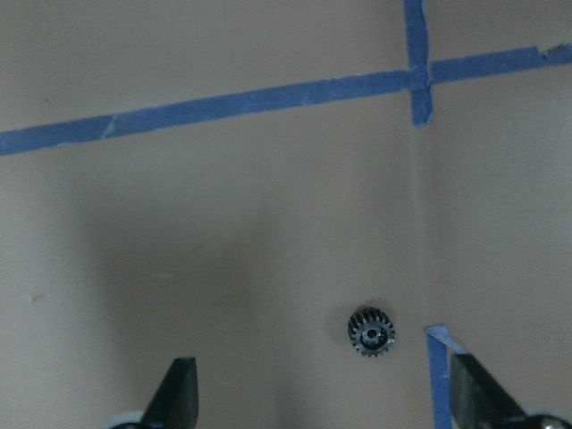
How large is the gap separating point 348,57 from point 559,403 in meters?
0.215

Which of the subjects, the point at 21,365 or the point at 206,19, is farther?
the point at 21,365

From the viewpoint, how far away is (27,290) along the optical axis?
0.198m

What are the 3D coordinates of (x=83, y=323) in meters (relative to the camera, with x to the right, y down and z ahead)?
(-0.100, 0.052, 0.203)

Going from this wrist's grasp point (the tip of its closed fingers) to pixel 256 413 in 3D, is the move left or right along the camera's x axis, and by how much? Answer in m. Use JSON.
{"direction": "left", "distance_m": 0.029}

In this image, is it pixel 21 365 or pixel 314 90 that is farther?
pixel 21 365

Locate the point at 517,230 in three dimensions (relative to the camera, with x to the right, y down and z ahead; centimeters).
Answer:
(11.2, 0.7, 20.3)

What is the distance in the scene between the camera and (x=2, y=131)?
0.182 metres

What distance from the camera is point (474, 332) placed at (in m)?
0.213

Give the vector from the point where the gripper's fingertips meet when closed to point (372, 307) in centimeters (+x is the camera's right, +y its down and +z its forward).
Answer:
(3.0, -1.1, 4.7)

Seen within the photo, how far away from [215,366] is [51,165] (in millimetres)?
124

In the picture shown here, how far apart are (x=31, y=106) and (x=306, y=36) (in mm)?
124

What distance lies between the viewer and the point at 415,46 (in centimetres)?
18.2

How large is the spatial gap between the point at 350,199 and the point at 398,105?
0.047 m

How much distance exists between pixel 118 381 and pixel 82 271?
6.0 centimetres

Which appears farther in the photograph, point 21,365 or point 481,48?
point 21,365

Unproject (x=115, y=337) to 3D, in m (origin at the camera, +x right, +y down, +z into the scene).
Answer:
(-0.085, 0.060, 0.205)

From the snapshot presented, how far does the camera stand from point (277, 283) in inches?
7.99

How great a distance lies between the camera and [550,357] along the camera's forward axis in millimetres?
219

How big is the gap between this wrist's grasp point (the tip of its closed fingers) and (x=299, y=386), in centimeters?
6.4

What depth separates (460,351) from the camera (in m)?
0.215

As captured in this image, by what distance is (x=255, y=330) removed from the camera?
20.7 centimetres

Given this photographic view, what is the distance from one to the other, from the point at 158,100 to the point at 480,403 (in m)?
0.167

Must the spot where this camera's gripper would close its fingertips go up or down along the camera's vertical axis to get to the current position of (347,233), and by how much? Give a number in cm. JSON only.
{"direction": "up", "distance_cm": 4.9}

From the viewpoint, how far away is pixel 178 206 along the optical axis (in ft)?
0.632
